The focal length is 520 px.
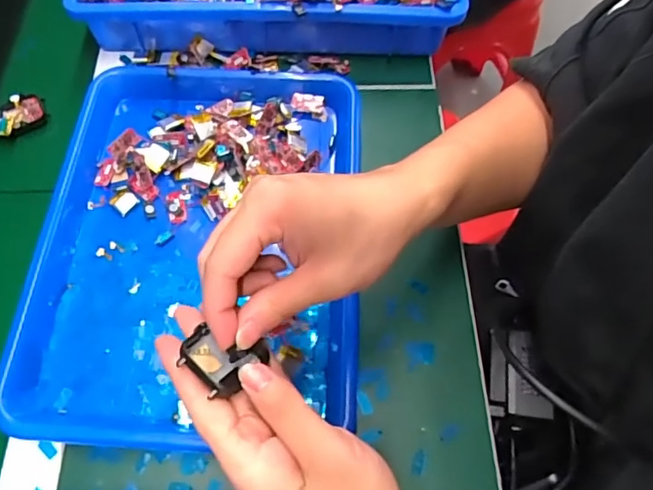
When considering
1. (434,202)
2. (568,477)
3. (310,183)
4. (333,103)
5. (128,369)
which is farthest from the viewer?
(333,103)

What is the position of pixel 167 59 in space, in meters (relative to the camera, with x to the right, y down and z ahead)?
(-0.161, -0.187, 0.514)

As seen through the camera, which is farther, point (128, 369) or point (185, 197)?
point (185, 197)

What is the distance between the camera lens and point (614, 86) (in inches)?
12.43

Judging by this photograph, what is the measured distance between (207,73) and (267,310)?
299mm

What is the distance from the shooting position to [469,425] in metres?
0.38

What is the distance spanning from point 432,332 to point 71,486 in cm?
28.0

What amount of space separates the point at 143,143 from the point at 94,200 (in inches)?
2.65

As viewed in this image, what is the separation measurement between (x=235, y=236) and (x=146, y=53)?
1.182 ft

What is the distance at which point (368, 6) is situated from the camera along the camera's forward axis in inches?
18.38

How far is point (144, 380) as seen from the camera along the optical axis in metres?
0.37

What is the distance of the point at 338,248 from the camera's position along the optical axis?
10.11 inches

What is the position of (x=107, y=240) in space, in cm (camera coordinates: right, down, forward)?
(-18.3, -0.4, 42.0)

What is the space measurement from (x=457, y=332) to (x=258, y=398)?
202mm

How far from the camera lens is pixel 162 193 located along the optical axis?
440 millimetres

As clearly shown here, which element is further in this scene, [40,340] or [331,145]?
[331,145]

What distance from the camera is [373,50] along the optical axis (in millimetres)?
517

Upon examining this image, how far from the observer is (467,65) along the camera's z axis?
1.38 meters

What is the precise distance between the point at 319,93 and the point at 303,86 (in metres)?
0.02

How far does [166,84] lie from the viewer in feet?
1.59

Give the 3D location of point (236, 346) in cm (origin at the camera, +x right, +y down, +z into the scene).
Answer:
(-4.6, 5.2, 26.0)

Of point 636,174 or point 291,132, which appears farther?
point 291,132

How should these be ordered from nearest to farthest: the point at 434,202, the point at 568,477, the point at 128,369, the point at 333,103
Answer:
the point at 434,202, the point at 128,369, the point at 568,477, the point at 333,103
